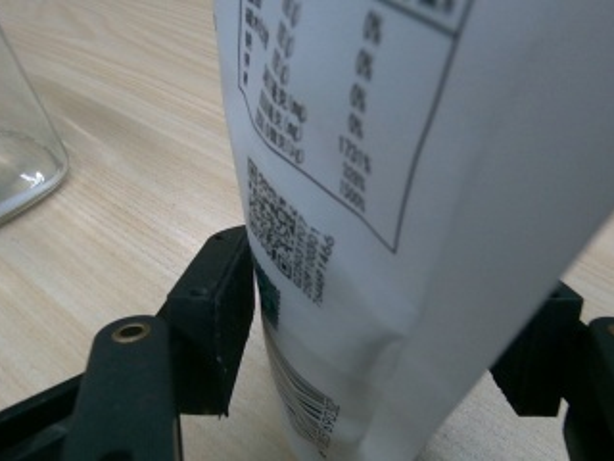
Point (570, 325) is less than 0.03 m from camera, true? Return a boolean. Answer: False
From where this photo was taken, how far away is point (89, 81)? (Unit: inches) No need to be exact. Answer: Somewhere near 9 in.
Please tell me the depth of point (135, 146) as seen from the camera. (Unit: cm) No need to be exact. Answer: 20 cm from the camera.
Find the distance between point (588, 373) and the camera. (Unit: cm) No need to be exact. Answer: Somewhere near 6 cm.
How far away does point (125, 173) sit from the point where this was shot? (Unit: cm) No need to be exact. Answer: I'd estimate 19 cm.
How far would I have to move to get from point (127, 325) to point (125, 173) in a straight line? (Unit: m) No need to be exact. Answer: Roughly 0.14 m.
